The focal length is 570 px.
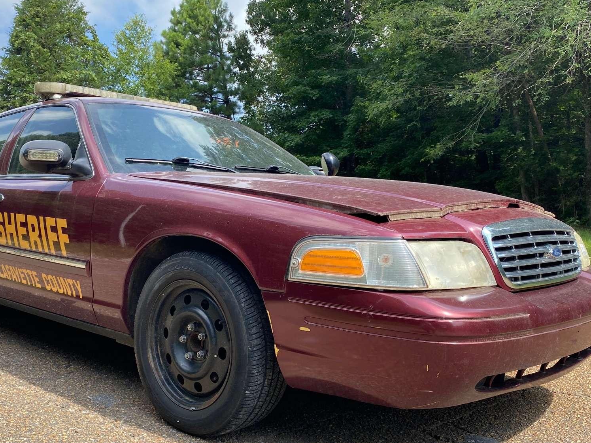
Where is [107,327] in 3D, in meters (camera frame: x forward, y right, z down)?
(2.88, -0.97, 0.54)

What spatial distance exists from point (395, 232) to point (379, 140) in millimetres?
22125

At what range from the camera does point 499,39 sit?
15.3m

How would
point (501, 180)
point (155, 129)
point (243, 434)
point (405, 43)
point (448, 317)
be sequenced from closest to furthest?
point (448, 317), point (243, 434), point (155, 129), point (405, 43), point (501, 180)

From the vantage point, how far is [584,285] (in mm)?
2623

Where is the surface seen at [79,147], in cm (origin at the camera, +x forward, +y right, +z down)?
(316, -121, -42)

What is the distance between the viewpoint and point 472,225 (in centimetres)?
230

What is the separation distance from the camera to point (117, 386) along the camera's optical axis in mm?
3033

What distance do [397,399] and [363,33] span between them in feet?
75.3

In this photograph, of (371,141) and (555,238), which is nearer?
(555,238)

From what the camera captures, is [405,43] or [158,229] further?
[405,43]

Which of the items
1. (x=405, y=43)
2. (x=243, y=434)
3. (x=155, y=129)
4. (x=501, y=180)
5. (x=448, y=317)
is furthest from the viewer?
(x=501, y=180)

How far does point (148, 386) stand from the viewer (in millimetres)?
2585

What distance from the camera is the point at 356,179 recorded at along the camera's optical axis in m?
3.02

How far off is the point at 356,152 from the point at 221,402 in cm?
2199

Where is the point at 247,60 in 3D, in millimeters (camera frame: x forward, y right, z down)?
(36764, -3070, -10261)

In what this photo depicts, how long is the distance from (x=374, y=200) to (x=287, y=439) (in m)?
1.09

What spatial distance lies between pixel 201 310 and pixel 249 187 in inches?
22.8

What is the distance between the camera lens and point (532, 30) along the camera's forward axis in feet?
48.2

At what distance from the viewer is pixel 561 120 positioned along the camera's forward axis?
2144cm

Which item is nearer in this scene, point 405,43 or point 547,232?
point 547,232

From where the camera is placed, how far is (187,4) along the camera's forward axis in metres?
38.8

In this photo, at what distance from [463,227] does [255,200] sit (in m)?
0.83
